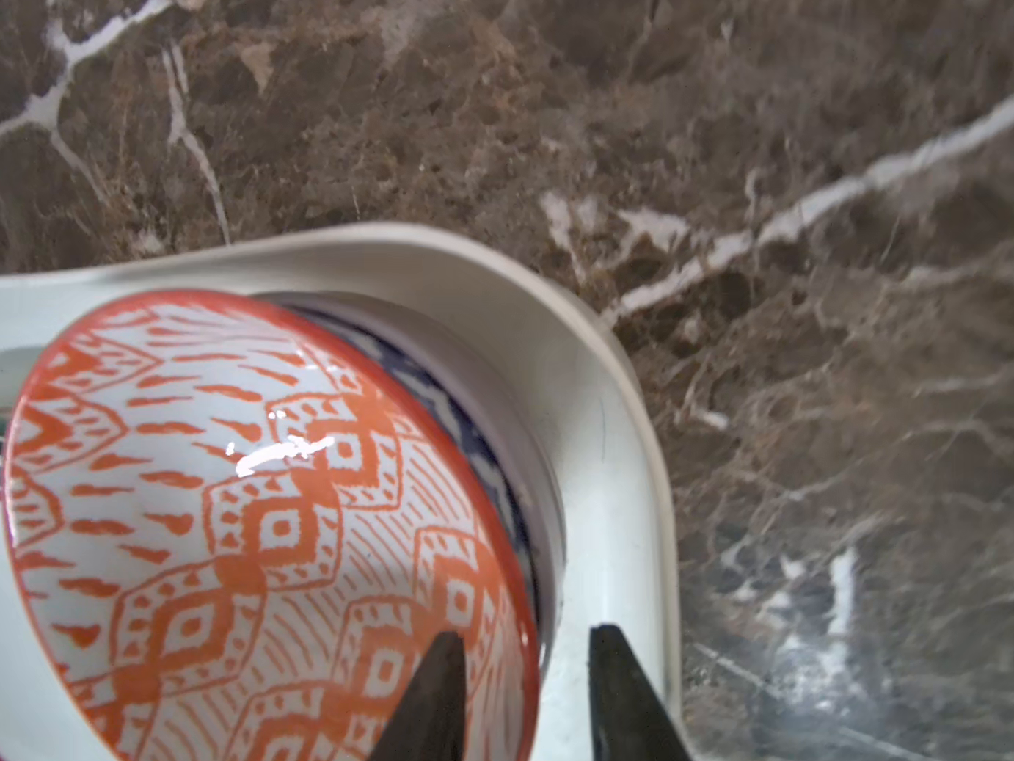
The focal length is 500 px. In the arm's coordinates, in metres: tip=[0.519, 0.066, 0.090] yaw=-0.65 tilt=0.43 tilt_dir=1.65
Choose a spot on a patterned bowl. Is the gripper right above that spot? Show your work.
Patterned bowl: at (257, 533)
Spot straight below the gripper: (586, 507)
Error right in the image ~ -0.070 m
Error up in the image ~ 0.011 m, ignoring height (the point only appears below the landing spot because of the viewpoint)
Image right, in the arm's axes = (cos(yaw), sin(yaw)) = (cos(-0.65), sin(-0.65)) = (0.796, -0.605)
Image up, in the arm's axes = (-sin(yaw), cos(yaw)) = (0.605, 0.796)
Move = error right * image right + error up * image up = -0.070 * (0.796, -0.605) + 0.011 * (0.605, 0.796) = (-0.049, 0.051) m
Goal = tip + move = (0.519, 0.066) + (-0.049, 0.051) = (0.470, 0.117) m
Length of the move = sqrt((-0.049)**2 + 0.051**2) = 0.071 m
Lined up (within 0.02 m)? 0.071 >= 0.02, so no
